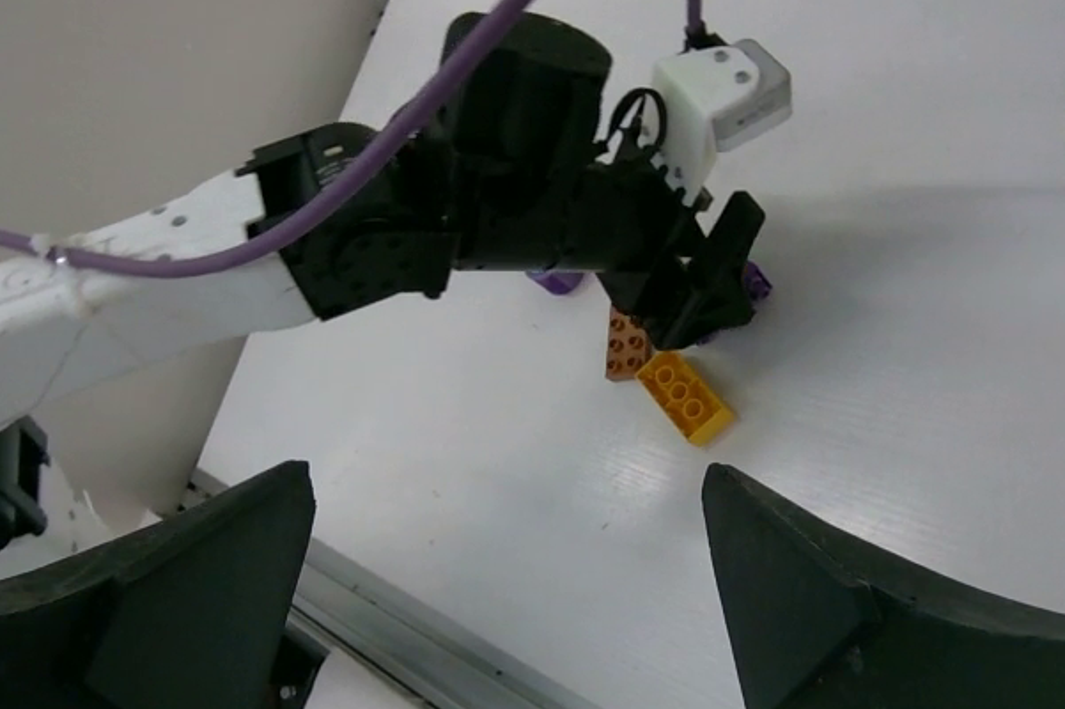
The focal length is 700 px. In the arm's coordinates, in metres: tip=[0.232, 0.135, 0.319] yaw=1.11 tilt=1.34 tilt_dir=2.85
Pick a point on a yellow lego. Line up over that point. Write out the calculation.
Yellow lego: pixel (672, 383)
Going straight down, the gripper lands at: (854, 610)
Offset right in the picture ≈ -0.083 m
Offset up in the picture ≈ 0.145 m
Picture right, in the arm's axes = (cos(yaw), sin(yaw)) = (cos(1.11), sin(1.11)) = (0.445, 0.896)
Picture up, in the arm's axes = (-sin(yaw), cos(yaw)) = (-0.896, 0.445)
Move = offset right · picture right + offset up · picture up = -0.083 · (0.445, 0.896) + 0.145 · (-0.896, 0.445) = (-0.167, -0.010) m
New position = tip + move = (0.232, 0.135) + (-0.167, -0.010) = (0.065, 0.125) m
Length of the move = √((-0.167)² + (-0.010)²) = 0.167 m
Lined up before moving (within 0.02 m)? 0.167 ≥ 0.02, so no
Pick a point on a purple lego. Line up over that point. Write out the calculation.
Purple lego: pixel (550, 286)
Going straight down, the gripper lands at: (854, 610)
Offset right in the picture ≈ -0.181 m
Offset up in the picture ≈ 0.255 m
Picture right, in the arm's axes = (cos(yaw), sin(yaw)) = (cos(1.11), sin(1.11)) = (0.445, 0.896)
Picture up, in the arm's axes = (-sin(yaw), cos(yaw)) = (-0.896, 0.445)
Move = offset right · picture right + offset up · picture up = -0.181 · (0.445, 0.896) + 0.255 · (-0.896, 0.445) = (-0.309, -0.049) m
New position = tip + move = (0.232, 0.135) + (-0.309, -0.049) = (-0.077, 0.086) m
Length of the move = √((-0.309)² + (-0.049)²) = 0.313 m
Lined up before moving (within 0.02 m)? 0.313 ≥ 0.02, so no
